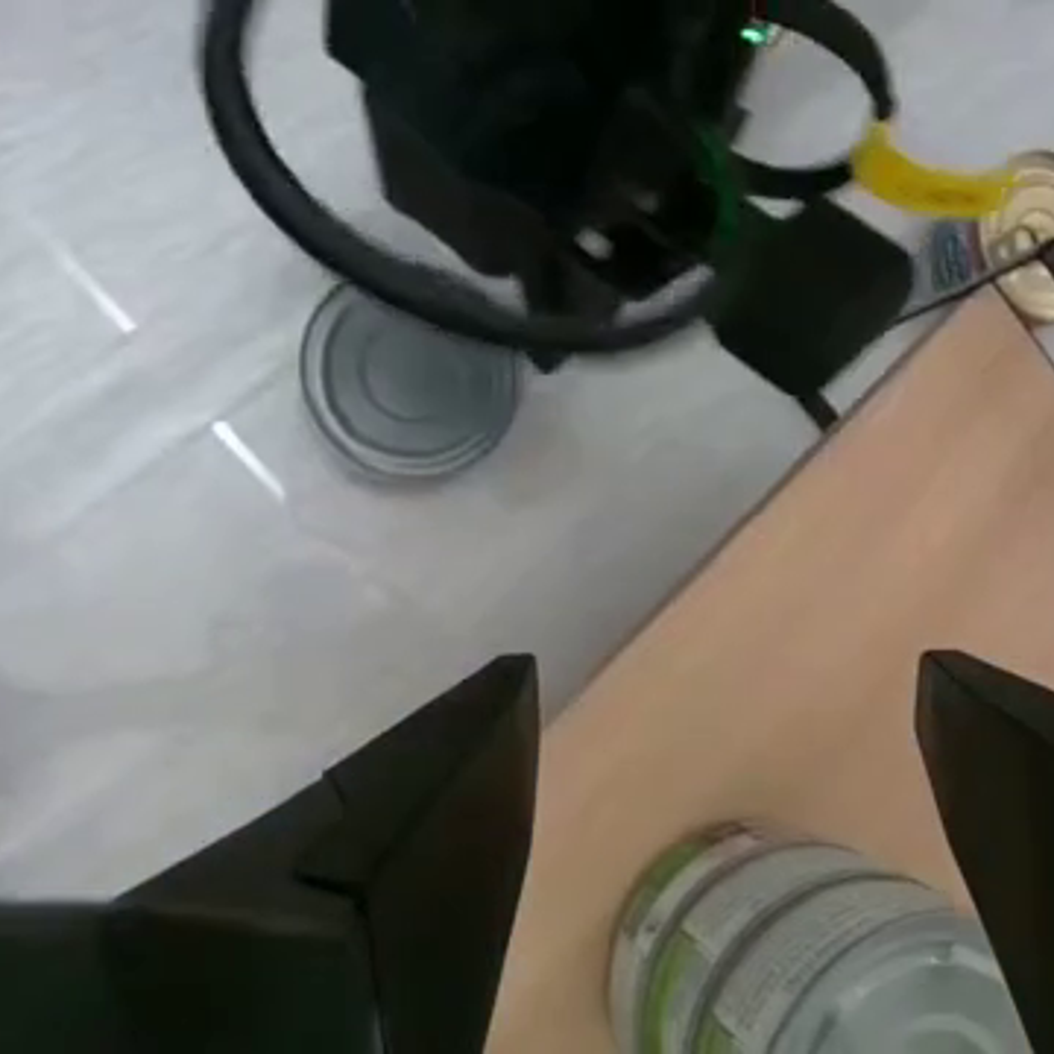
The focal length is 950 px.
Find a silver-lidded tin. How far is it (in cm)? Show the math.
Position in the image: (408, 382)
Edge pixels: (299, 359), (500, 439)
Size in the image = √((500 - 299)² + (439 - 359)²) = 216 px
Real size ≈ 8.1 cm
Depth = focal length × real size / size in the image = 950 × 8.1 / 216 = 35.6 cm
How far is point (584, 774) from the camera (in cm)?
26.4
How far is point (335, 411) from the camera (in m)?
0.359
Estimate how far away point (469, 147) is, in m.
0.208
